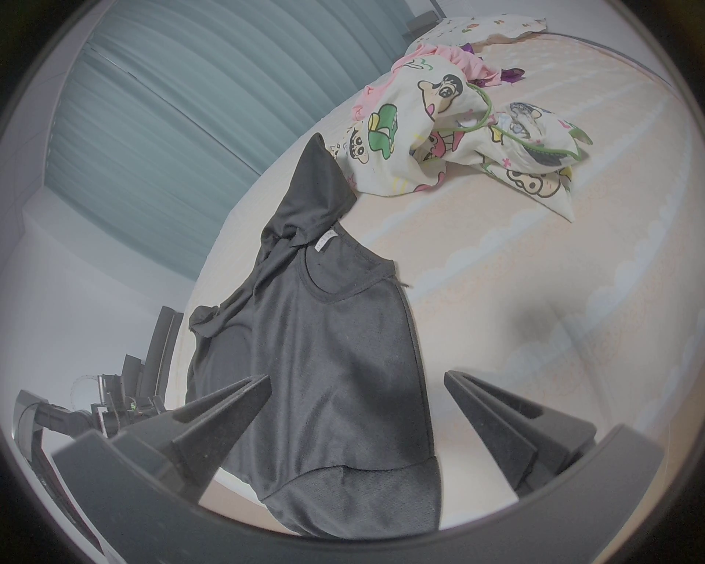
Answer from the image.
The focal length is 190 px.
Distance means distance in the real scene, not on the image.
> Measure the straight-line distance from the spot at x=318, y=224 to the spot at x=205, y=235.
210.7 centimetres
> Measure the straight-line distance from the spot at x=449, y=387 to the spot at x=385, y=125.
20.2 centimetres
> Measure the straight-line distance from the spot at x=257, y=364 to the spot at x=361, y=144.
28.7 centimetres
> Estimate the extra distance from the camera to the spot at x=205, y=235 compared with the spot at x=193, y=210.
24.4 centimetres
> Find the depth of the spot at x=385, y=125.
13.6 centimetres
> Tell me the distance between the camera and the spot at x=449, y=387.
8.7 centimetres
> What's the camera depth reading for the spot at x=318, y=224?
21.8 centimetres
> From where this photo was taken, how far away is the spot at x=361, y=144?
19.7 centimetres
